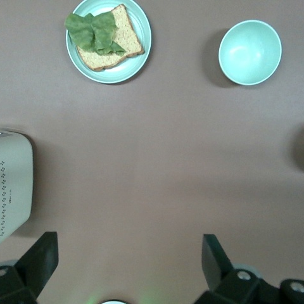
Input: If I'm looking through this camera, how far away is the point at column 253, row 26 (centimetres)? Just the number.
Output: 54.2
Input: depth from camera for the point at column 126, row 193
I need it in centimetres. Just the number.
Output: 64.8
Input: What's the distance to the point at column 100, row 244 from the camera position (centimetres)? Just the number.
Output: 67.3
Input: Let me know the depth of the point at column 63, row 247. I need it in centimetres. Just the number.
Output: 67.7
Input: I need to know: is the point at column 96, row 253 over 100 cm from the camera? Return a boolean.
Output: False
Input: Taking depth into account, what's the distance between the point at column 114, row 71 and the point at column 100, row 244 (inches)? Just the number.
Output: 18.2
